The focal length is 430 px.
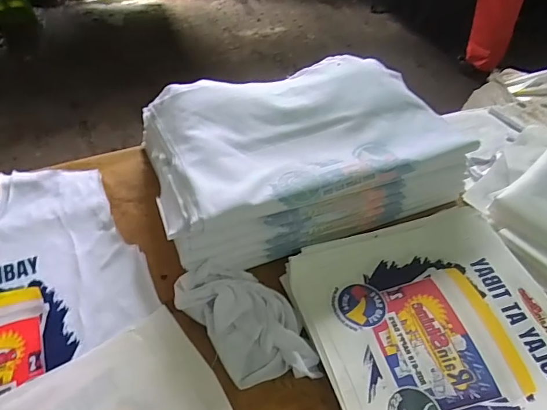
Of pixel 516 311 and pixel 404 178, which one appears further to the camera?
pixel 404 178

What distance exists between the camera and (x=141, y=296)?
2.234 ft

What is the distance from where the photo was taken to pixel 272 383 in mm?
627

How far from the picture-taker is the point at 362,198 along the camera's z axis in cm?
75.7

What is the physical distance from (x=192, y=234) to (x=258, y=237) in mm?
114

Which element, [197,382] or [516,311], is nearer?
[197,382]

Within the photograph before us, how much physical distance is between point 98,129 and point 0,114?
0.46m

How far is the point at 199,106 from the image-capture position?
0.79 metres

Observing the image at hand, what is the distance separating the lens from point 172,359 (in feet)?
2.02

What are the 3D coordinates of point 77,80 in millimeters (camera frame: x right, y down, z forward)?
(-1146, -729, 2510)

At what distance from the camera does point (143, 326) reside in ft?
2.10

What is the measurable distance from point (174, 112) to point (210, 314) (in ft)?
1.22

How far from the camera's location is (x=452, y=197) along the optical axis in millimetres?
863

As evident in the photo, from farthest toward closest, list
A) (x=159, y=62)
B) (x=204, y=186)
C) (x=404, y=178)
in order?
(x=159, y=62)
(x=404, y=178)
(x=204, y=186)

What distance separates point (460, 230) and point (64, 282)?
0.70m

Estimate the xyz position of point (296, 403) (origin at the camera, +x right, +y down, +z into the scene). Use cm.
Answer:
(3.4, 28.4, 61.1)

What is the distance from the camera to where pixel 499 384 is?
2.019 feet

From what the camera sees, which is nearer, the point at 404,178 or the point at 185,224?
the point at 185,224

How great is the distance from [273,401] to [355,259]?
26.2cm

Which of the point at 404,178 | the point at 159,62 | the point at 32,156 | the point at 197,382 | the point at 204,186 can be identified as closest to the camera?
the point at 197,382

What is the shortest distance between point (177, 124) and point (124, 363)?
40.5 cm

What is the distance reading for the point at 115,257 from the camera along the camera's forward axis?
727mm

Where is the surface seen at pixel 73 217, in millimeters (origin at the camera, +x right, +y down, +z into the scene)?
(-358, 22, 767)
